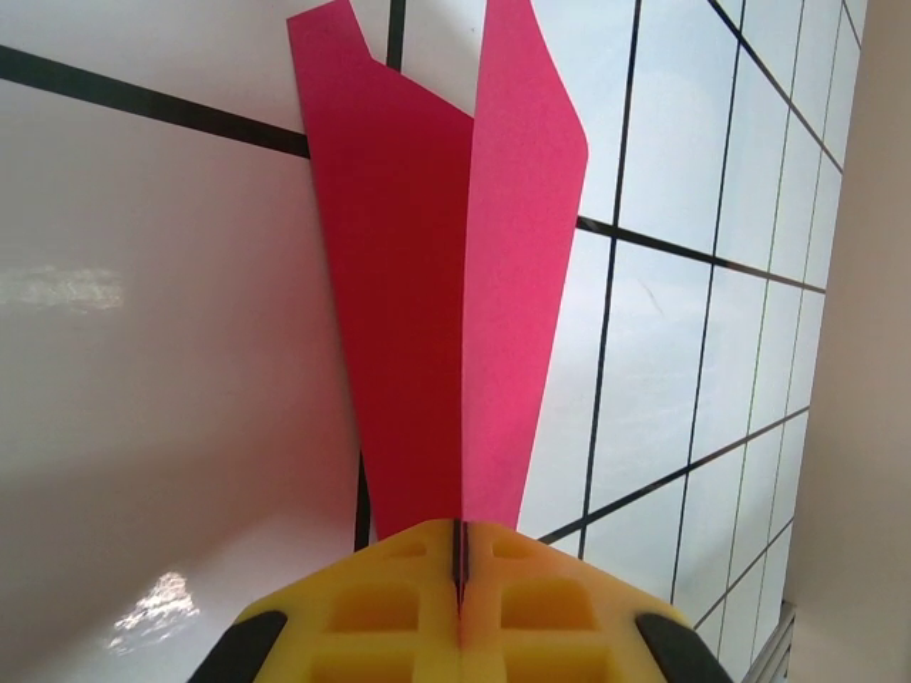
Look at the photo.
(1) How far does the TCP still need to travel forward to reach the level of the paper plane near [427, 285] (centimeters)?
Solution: 4.0 cm
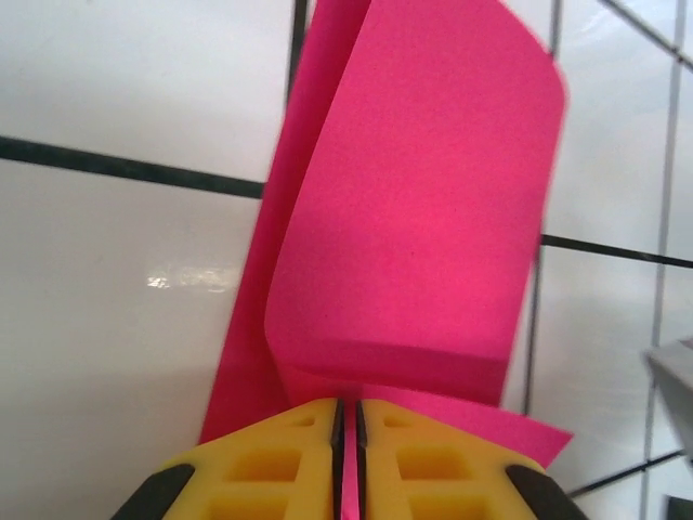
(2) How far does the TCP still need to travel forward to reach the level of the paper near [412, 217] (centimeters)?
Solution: 4.3 cm
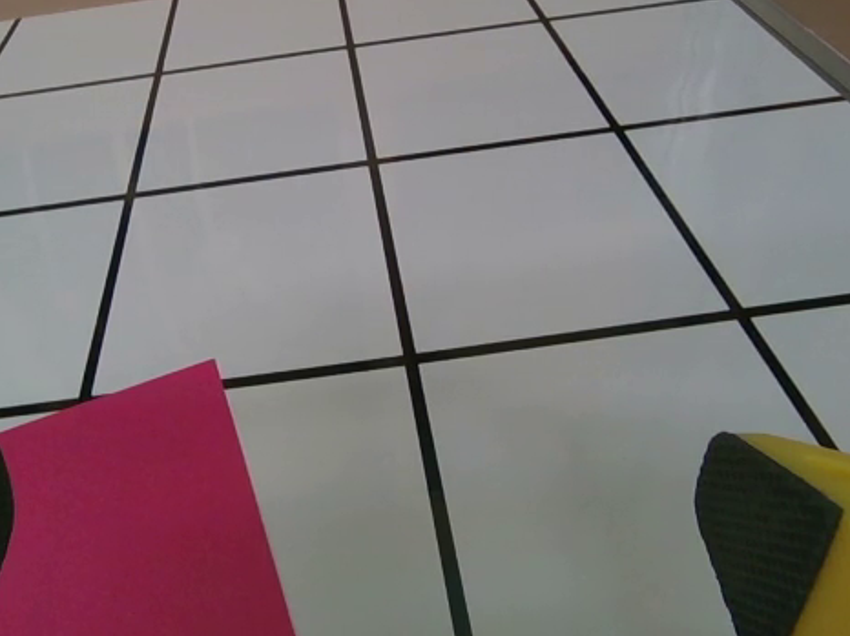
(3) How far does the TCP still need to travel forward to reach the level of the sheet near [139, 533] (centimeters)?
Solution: 6.1 cm
